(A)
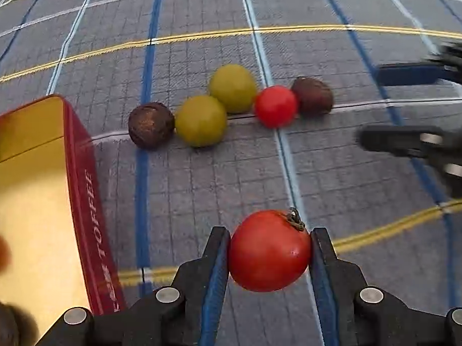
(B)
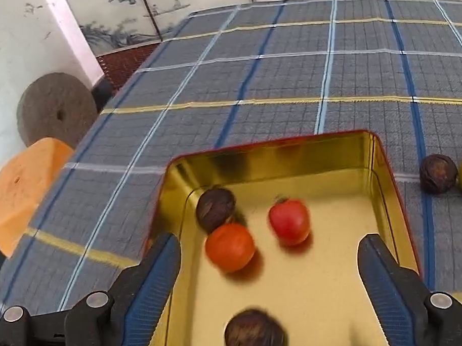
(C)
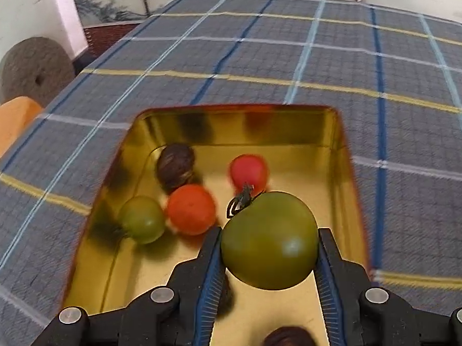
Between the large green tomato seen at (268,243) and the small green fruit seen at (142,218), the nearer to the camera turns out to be the large green tomato.
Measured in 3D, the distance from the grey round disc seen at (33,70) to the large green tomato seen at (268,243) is one hundred sixty-four centimetres.
